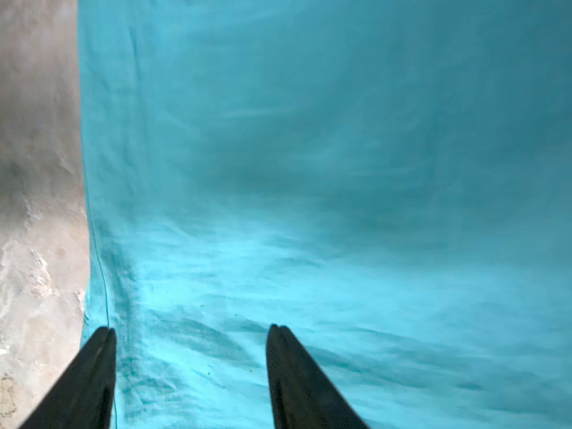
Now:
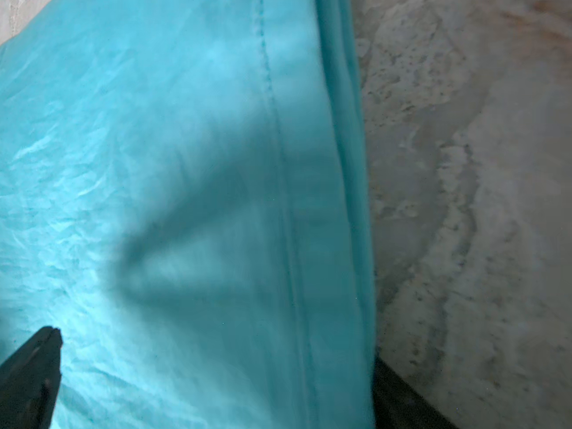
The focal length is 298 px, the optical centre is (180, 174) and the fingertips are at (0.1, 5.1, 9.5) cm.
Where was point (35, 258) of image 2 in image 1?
[243, 225]
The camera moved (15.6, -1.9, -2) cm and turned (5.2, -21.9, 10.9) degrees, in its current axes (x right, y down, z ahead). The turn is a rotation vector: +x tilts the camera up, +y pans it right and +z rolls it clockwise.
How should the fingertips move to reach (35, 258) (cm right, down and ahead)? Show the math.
In image 1: (243, 225)
Lens distortion: small
Without the rotation = (243, 225) rotated by (-5.2, 21.9, -10.9) degrees = (396, 238)
Parallax in x = 396 - 35 = 361 px
Pixels from centre = 396 - 180 = 216 px
Depth = (focal length × move right - pixels from centre × move ahead) / parallax = (298 × 15.6 - 216 × (-2)) / 361 = (4648.8 - (-432)) / 361 = 5080.8 / 361 = 14.1 cm
Right of the camera ≈ -6.9 cm
Down from the camera ≈ 3.7 cm
From the fingertips = (right, down, depth) - fingertips = (-6.9, 3.7, 14.1) - (0.1, 5.1, 9.5) = (-7.0, -1.4, 4.6) cm
Is that point where the fingertips would close? no
